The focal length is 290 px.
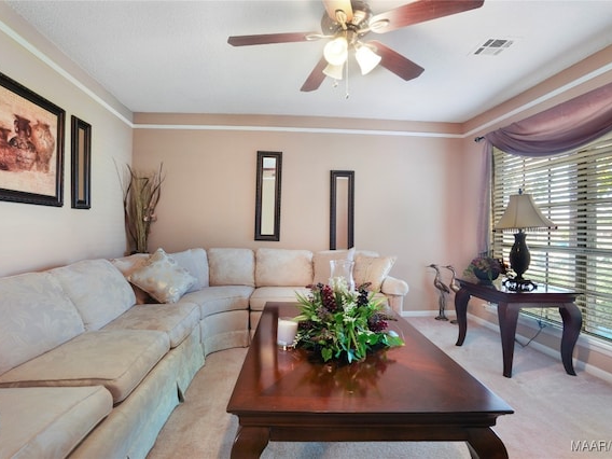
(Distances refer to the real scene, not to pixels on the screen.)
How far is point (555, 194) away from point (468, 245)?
4.00ft

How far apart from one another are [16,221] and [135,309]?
1000 millimetres

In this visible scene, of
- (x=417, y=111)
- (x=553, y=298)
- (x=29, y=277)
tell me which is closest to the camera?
(x=29, y=277)

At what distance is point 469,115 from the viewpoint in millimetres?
3773

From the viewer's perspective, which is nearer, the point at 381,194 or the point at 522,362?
the point at 522,362

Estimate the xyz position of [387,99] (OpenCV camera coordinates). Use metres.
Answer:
(0.90, -1.45, 3.26)

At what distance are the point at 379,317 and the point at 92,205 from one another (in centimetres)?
288

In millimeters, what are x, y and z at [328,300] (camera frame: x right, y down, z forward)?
(112, 371, 1519)

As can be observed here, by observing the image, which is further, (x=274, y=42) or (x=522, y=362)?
(x=522, y=362)

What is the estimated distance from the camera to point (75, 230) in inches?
99.2

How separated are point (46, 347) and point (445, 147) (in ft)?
14.7

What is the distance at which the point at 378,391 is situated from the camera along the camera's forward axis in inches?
45.3

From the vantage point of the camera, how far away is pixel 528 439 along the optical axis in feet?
5.37

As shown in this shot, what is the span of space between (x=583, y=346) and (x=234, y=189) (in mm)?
3794

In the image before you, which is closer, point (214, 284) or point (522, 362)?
point (522, 362)

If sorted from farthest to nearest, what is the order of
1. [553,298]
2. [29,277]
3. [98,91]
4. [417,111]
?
1. [417,111]
2. [98,91]
3. [553,298]
4. [29,277]

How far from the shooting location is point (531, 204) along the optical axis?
8.19 feet

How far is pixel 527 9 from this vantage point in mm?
1929

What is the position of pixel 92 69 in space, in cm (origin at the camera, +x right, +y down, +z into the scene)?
(-199, -149, 260)

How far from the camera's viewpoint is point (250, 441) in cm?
100

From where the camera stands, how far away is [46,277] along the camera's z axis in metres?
1.73

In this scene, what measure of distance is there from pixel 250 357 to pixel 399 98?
306cm

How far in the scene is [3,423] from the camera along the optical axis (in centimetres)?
92
